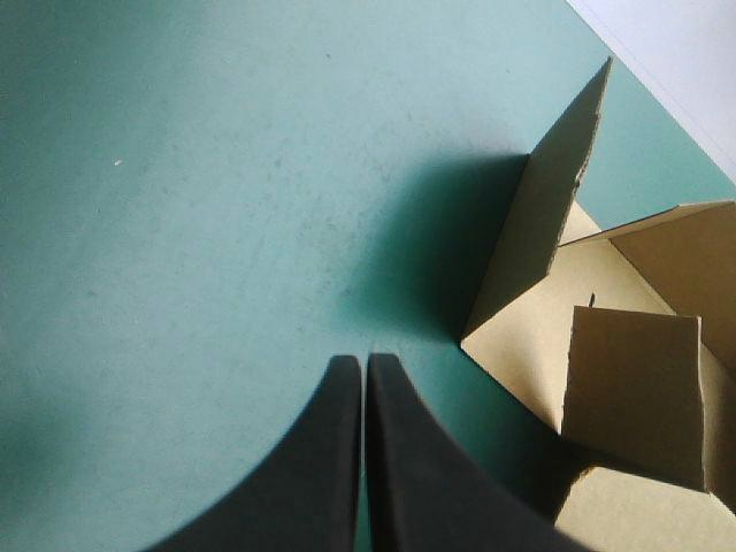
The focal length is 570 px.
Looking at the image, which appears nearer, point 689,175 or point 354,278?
point 354,278

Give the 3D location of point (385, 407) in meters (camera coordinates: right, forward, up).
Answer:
(0.004, 0.093, -0.026)

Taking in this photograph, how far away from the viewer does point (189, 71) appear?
295mm

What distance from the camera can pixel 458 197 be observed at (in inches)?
15.78

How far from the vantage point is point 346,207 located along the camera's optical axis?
13.22 inches

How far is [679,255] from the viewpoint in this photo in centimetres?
44.5

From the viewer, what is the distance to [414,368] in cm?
33.5

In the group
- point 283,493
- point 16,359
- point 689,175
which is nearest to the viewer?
point 283,493

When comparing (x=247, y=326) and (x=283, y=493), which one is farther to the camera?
(x=247, y=326)

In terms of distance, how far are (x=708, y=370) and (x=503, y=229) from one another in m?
0.227

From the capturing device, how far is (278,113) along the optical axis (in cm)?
32.3

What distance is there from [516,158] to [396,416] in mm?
398

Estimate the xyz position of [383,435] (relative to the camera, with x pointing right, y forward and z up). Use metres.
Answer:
(0.003, 0.086, -0.028)

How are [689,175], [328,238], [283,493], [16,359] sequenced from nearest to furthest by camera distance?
[283,493]
[16,359]
[328,238]
[689,175]

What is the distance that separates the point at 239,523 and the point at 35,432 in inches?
7.52

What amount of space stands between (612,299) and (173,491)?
0.365 metres

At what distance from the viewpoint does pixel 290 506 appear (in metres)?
0.067

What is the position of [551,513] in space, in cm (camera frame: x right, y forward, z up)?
(12.1, 36.9, -17.1)

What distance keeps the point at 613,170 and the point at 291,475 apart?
54.8cm

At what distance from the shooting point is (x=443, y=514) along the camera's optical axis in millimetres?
65

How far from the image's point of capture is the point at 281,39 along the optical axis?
33.9cm

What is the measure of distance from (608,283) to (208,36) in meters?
0.355

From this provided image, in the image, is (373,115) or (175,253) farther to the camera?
(373,115)
